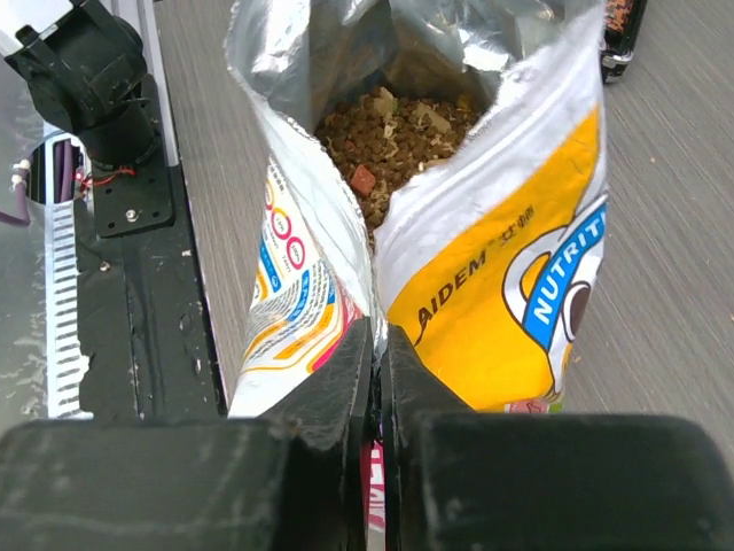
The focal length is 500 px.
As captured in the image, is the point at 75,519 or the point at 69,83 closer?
the point at 75,519

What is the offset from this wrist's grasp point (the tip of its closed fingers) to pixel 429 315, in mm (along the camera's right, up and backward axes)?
(18, 4, -16)

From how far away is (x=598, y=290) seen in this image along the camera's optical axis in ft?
1.396

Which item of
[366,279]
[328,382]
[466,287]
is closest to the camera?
[328,382]

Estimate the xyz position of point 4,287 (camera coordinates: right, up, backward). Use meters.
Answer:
(-0.316, -0.011, -0.440)

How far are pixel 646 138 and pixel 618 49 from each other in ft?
0.335

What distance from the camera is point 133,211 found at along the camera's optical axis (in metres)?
0.460

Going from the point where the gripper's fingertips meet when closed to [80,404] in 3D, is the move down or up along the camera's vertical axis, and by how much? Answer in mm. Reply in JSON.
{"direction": "down", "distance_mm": 83}

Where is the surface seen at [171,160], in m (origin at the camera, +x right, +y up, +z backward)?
(-0.195, 0.115, -0.502)

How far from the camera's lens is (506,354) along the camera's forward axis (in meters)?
0.186

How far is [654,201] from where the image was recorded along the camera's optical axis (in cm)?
46.6

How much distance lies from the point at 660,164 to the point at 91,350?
55.3cm

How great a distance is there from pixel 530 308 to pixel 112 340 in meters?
0.357

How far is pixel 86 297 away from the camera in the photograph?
0.433 metres

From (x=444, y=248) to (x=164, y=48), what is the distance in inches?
21.76

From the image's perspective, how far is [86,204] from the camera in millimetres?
476

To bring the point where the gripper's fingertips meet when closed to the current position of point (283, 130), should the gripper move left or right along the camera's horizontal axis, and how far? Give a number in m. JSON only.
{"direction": "left", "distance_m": 0.029}

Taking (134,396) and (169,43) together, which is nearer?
(134,396)

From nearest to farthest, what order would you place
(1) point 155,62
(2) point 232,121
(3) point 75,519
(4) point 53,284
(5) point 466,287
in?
(3) point 75,519 → (5) point 466,287 → (4) point 53,284 → (2) point 232,121 → (1) point 155,62

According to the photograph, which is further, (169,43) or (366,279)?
(169,43)

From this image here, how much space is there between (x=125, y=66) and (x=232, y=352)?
24.4cm

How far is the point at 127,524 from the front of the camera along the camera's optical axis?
0.030 m

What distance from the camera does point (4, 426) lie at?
386 millimetres

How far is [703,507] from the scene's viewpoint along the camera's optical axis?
0.097 feet

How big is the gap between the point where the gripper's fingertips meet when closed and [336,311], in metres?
0.025

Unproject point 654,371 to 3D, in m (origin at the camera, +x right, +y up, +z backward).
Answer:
(0.235, -0.078, -0.393)

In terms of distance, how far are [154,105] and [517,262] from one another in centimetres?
48.2
